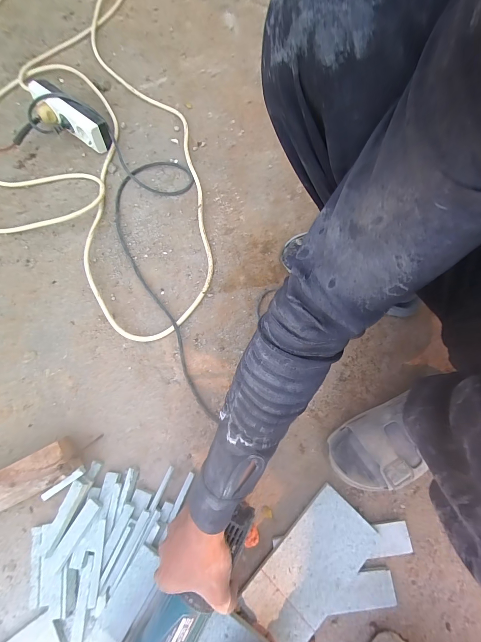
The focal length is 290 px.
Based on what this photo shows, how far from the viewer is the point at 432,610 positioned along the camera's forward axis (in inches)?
16.21

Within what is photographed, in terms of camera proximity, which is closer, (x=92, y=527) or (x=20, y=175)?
(x=92, y=527)

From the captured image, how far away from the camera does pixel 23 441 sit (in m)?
0.477

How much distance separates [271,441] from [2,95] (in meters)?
0.990

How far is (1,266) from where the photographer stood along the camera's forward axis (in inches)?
22.24

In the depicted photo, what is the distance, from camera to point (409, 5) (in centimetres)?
13.5

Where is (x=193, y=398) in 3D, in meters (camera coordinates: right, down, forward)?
(-0.081, 0.132, 0.491)

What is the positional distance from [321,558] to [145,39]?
1186mm

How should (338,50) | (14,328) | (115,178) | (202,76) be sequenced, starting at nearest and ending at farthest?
1. (338,50)
2. (14,328)
3. (115,178)
4. (202,76)

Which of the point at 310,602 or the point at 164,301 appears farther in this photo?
the point at 164,301

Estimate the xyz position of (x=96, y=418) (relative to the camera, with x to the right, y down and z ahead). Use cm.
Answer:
(-24.3, 16.5, 48.4)

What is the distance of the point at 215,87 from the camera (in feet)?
2.309

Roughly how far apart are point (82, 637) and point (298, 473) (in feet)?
1.228

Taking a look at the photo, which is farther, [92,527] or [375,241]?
[92,527]

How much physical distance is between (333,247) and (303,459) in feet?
1.291

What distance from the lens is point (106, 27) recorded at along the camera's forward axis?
0.757 m

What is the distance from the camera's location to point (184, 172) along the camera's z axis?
62.3cm

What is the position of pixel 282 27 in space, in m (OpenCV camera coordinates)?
(0.023, -0.161, 0.157)

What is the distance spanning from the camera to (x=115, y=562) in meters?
0.399

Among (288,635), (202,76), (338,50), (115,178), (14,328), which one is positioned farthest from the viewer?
(202,76)

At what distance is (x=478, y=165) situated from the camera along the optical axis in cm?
12.6

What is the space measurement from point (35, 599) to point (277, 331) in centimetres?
53.4

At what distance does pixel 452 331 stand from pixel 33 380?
0.640 metres
